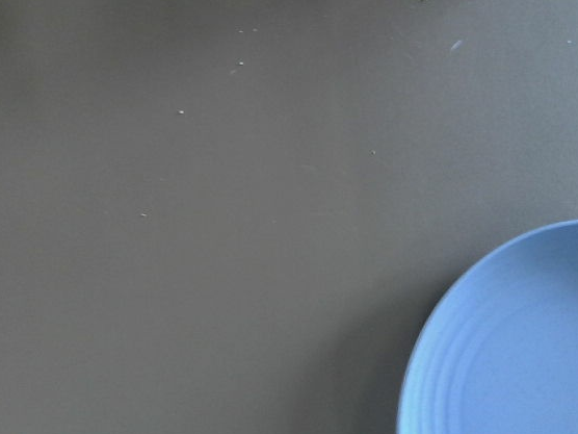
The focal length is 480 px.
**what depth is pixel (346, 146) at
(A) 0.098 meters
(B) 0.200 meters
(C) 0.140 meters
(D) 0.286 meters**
(D) 0.286 meters

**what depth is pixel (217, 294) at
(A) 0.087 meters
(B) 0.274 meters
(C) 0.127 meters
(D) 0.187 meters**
(B) 0.274 meters

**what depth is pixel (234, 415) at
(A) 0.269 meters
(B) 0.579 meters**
(A) 0.269 meters

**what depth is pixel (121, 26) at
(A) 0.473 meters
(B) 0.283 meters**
(B) 0.283 meters

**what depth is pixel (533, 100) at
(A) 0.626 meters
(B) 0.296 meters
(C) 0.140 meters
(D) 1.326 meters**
(B) 0.296 meters

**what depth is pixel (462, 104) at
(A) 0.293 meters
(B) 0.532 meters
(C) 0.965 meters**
(A) 0.293 meters

